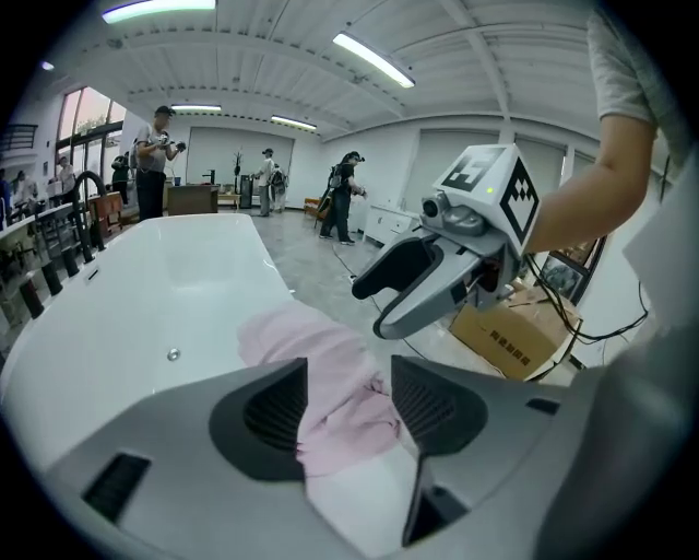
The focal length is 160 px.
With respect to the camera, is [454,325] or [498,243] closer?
[498,243]

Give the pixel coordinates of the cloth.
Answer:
[329,382]

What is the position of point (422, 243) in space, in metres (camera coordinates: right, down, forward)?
(0.079, -0.039, 0.169)

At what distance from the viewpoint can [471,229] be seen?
115mm

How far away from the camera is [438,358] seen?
38.72 inches

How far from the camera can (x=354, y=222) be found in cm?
414.6

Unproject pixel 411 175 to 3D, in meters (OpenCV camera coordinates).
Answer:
(1.227, -2.063, 2.856)

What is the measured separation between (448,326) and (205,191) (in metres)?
2.664

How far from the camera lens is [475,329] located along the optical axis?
3.394ft

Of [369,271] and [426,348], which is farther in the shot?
[426,348]

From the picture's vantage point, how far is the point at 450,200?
0.134m

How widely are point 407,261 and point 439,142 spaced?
11.678ft

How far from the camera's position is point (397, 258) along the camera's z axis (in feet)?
0.599

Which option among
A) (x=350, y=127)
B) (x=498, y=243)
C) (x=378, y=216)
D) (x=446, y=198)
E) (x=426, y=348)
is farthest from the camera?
(x=350, y=127)

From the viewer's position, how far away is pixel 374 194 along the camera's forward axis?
141.16 inches

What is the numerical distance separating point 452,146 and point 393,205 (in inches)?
63.33

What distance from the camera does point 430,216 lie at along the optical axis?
15.1 cm

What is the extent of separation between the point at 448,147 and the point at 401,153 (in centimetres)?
98.8
